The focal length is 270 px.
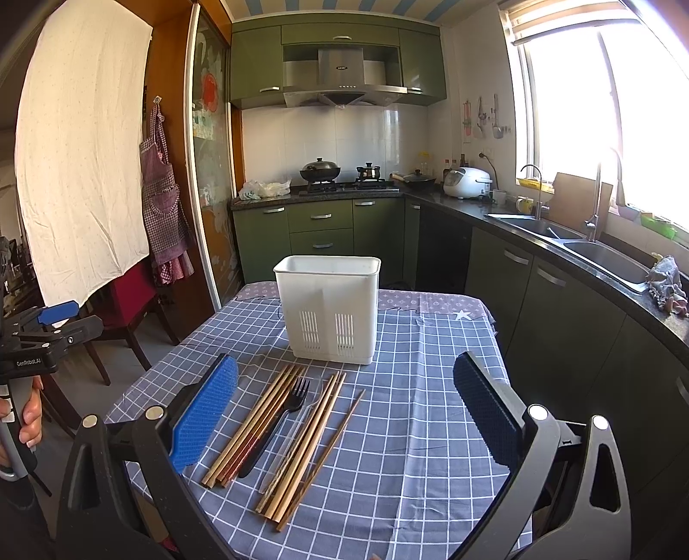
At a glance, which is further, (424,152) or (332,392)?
(424,152)

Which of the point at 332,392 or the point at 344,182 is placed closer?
the point at 332,392

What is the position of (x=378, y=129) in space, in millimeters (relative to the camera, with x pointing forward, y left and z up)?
(2091, -328, 1394)

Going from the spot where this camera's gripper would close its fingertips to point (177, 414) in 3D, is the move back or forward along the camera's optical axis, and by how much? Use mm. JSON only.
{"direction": "back", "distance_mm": 62}

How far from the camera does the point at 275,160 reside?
208.4 cm

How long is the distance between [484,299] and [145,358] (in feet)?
5.733

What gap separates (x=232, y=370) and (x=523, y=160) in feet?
5.986

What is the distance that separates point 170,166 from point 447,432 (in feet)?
4.843

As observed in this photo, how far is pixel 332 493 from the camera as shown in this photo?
0.213 metres

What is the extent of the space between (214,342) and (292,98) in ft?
6.381

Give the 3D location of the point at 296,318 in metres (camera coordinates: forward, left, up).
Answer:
(0.382, 0.068, -0.050)

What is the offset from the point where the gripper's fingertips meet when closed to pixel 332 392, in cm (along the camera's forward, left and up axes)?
(22.2, 1.5, -11.4)

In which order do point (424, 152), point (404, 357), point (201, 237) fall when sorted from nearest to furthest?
point (404, 357) → point (201, 237) → point (424, 152)

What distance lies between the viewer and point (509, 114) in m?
1.173

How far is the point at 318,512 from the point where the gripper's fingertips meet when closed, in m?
0.203

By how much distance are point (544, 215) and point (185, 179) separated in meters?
1.844

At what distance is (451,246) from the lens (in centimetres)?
128.7

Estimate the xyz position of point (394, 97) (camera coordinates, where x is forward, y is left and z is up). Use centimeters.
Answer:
(169.9, -41.2, 148.3)

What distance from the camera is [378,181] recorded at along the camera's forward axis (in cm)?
201.8

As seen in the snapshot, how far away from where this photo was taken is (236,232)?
180.2cm

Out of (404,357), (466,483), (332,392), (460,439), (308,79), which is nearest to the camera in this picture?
(466,483)

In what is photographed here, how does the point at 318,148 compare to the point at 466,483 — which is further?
the point at 318,148

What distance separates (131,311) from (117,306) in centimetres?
11.7

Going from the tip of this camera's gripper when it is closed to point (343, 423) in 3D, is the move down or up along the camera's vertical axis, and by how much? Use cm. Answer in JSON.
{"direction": "down", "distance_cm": 13.6}

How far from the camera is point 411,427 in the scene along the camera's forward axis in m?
0.285

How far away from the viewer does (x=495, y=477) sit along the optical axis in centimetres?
19.9

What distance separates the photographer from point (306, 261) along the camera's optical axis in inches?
15.71
